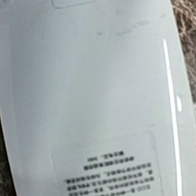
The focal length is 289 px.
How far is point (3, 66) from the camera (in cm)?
7.8
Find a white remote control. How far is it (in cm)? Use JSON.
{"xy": [97, 145], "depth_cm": 7.7}
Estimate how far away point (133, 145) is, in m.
0.08
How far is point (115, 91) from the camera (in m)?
0.08
